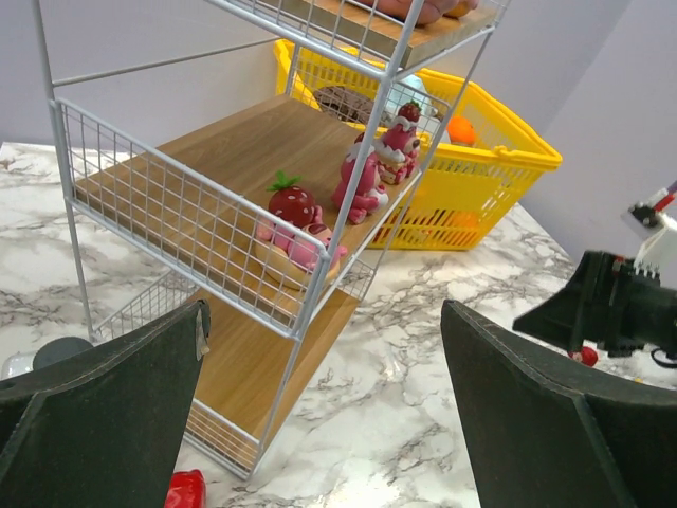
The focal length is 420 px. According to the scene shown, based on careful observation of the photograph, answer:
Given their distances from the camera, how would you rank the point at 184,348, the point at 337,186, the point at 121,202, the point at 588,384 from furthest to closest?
the point at 337,186
the point at 121,202
the point at 184,348
the point at 588,384

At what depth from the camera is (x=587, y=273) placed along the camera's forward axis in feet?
1.295

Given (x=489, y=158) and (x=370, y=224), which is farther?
(x=489, y=158)

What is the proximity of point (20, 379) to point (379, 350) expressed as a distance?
529mm

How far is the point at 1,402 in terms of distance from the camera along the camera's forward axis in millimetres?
63

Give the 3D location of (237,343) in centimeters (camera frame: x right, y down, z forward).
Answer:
(-12.8, 10.4, 51.0)

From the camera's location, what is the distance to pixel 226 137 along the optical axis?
1.295 feet

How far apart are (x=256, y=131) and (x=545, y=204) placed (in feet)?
2.985

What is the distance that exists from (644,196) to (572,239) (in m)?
0.184

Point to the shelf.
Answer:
(322,316)

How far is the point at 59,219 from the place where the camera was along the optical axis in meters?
0.582

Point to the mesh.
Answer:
[196,228]

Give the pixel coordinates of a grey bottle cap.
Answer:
(59,351)

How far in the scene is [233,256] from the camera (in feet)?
0.926

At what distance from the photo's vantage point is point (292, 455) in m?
0.446

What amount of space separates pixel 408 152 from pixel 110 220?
27.0cm

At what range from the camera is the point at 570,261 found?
0.947 metres

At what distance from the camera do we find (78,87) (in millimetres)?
661

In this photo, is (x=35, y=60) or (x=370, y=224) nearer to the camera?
(x=370, y=224)

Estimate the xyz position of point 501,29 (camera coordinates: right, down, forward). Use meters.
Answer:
(0.327, -0.467, 0.833)
